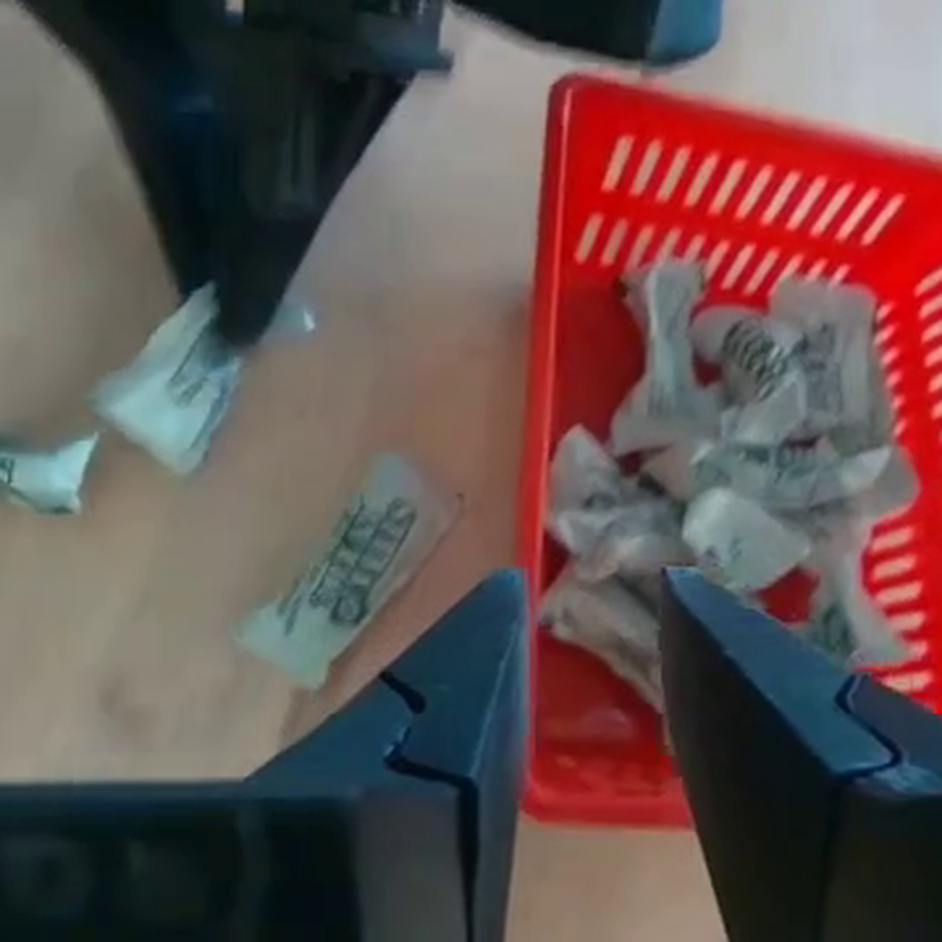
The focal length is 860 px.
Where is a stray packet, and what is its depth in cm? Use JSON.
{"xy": [305, 628], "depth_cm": 17.8}
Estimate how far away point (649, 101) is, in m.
0.188
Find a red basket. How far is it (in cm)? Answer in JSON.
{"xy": [772, 198], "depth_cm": 20.9}
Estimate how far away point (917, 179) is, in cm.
20.3
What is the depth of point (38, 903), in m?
0.036
